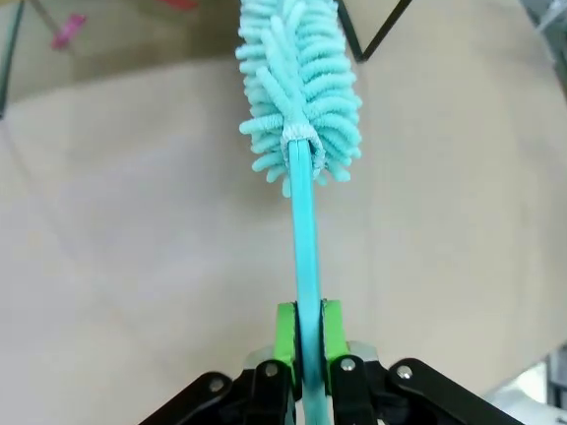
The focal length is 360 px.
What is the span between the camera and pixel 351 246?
0.33 meters

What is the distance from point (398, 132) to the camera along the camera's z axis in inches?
14.31

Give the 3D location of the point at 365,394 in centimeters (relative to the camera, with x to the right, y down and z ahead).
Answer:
(2.2, 4.9, 8.7)

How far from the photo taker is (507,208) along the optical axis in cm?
38.2

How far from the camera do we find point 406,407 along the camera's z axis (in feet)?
0.29

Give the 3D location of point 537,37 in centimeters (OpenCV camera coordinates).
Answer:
(46.4, -32.3, 47.8)

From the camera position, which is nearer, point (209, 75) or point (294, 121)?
point (294, 121)

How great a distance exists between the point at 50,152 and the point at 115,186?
79mm

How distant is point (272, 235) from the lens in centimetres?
31.6

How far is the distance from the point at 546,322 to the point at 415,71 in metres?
0.37

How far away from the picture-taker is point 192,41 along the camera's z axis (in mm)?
335

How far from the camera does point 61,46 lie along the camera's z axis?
1.001 feet

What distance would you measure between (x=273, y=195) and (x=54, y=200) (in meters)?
0.20

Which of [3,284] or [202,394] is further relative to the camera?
[3,284]

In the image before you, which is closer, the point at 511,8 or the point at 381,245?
the point at 381,245

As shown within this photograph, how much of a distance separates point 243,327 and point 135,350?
9.8 cm

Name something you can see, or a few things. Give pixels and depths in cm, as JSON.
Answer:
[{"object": "teal fluffy duster", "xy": [299, 87], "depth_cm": 15.0}]

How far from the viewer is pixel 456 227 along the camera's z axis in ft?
1.18
